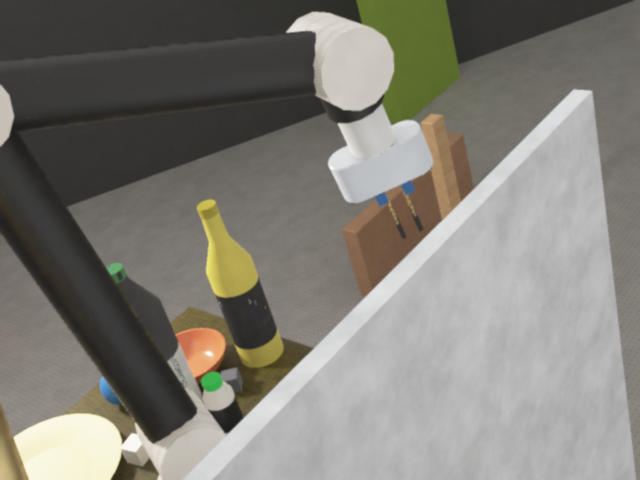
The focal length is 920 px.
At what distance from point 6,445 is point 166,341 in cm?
41.3

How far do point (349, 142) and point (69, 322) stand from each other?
1.381 ft

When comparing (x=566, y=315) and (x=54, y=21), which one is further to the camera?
(x=54, y=21)

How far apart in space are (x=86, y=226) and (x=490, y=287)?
3.149 m

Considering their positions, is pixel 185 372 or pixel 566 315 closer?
pixel 566 315

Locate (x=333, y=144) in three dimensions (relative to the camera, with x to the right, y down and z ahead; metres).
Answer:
(0.056, -0.397, 3.831)

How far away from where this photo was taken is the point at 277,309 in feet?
9.657

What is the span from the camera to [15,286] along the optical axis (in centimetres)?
352.1

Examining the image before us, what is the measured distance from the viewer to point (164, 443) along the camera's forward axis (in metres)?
1.217

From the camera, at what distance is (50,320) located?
324.7 centimetres

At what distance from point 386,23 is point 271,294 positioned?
49.27 inches

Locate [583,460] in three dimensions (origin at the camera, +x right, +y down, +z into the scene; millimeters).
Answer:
(310, 260, 1085)

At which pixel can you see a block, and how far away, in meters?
(232,379), 1.486 meters

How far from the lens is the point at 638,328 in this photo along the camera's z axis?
2440 millimetres

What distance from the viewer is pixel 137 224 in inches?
145.18

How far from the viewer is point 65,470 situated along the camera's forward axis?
1445 millimetres

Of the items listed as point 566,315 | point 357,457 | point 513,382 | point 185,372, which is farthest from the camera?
point 185,372

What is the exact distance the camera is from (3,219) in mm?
1017
